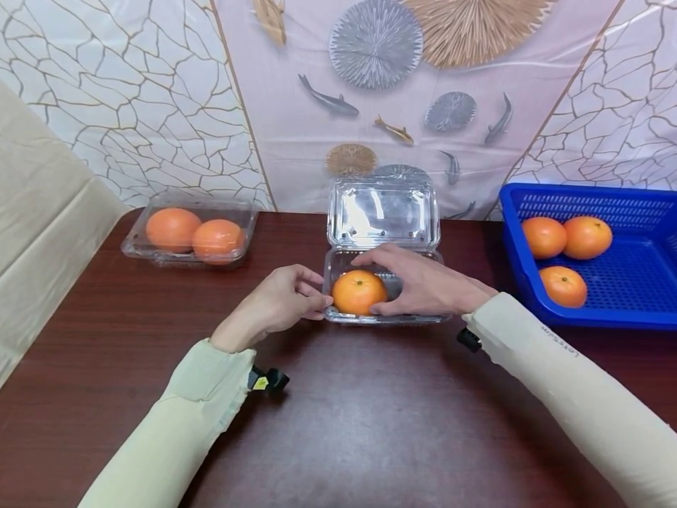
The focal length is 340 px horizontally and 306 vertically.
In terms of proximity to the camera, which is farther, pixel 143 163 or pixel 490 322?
pixel 143 163

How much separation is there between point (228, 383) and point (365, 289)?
201mm

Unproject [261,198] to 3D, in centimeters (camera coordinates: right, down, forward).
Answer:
(-13.5, -10.8, 61.5)

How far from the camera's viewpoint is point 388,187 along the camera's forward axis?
557 mm

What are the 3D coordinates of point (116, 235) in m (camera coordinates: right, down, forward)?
(-0.386, -0.037, 0.630)

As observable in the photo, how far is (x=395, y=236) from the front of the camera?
0.540m

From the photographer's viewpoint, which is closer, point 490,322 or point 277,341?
point 490,322

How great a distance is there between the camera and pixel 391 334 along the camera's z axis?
480 mm

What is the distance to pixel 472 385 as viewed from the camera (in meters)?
0.434

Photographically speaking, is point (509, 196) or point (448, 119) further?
point (509, 196)

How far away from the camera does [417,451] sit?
0.389 meters

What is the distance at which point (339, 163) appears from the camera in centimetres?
53.2

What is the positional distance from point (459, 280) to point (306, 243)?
12.70 inches

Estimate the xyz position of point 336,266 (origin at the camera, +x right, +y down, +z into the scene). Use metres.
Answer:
(-0.002, 0.022, 0.529)

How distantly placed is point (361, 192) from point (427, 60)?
0.241 m

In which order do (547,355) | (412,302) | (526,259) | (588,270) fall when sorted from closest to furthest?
(547,355), (412,302), (526,259), (588,270)

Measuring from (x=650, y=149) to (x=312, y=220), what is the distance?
1.786ft

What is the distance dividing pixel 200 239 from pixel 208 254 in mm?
31

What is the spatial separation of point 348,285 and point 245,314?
15.1cm

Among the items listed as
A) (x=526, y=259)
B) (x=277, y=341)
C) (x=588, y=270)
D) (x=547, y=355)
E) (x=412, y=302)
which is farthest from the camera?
(x=588, y=270)

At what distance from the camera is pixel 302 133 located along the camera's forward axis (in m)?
0.485

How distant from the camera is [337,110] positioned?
0.444 metres

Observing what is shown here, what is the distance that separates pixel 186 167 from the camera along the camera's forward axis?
54.7 centimetres
